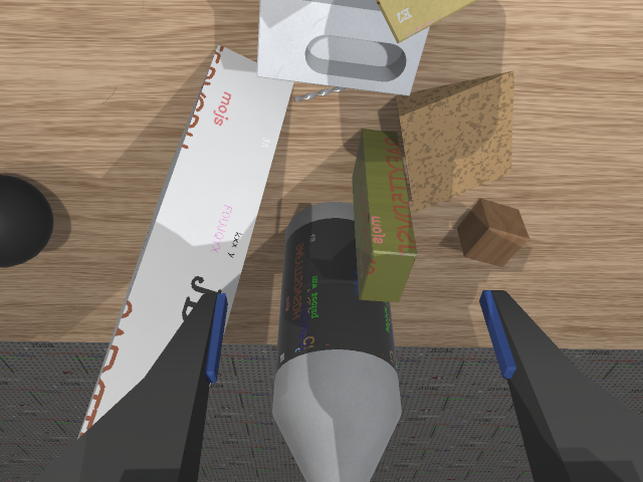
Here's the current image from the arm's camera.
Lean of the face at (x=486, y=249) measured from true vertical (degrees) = 90
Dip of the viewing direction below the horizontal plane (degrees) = 43
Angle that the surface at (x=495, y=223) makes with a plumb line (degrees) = 1
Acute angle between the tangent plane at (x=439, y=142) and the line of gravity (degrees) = 72
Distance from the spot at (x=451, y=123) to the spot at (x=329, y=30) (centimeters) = 10
